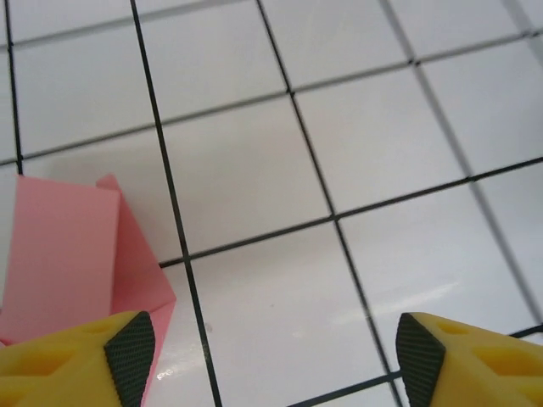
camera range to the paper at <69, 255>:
200 mm
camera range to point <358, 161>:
233 mm
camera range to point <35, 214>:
206 mm
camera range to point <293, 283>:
210 mm
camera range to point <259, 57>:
258 mm
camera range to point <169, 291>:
208 mm
